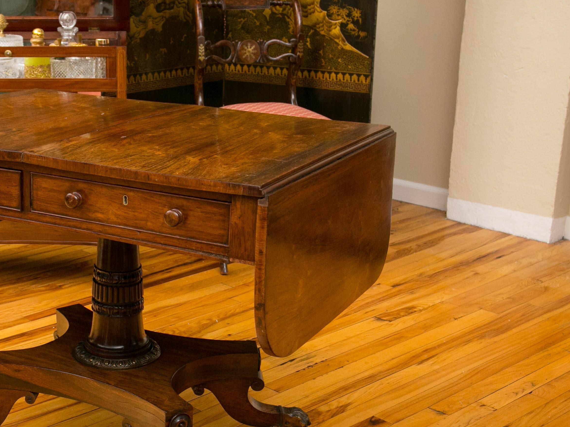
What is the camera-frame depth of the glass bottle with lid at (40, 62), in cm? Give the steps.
Opposite edges: (36, 27), (37, 78)
Physical size across the line of sight ≈ 17.5 cm
Size in the image = √((37 − 36)² + (78 − 27)²) = 51 px
Focal length ≈ 930 px
Depth = focal length × physical size / size in the image = 930 × 17.5 / 51 = 319.1 cm
